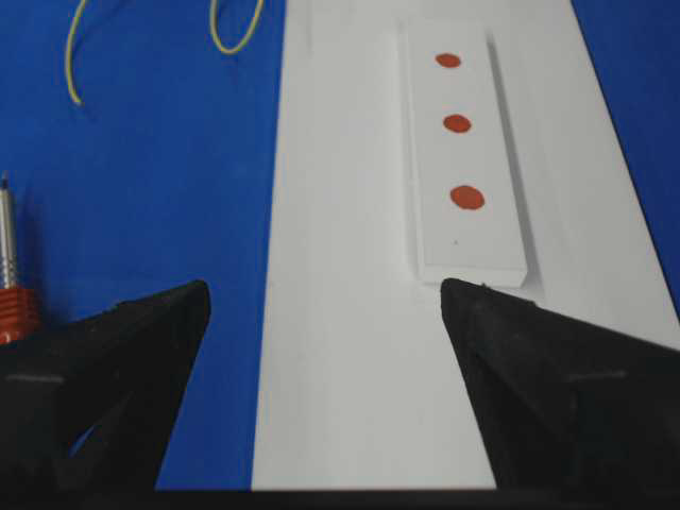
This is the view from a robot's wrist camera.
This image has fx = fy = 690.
How much distance lies between the surface at [584, 203] and the surface at [661, 54], point to point? Answer in millimetres. Answer in JSON.
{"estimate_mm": 175}
How far from the camera would you say the surface at [661, 54] is? Answer in millimetres. Answer in JSON.
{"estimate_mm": 506}
please estimate depth for the surface at [674, 147]
Answer in millimetres. Answer in JSON.
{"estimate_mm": 453}
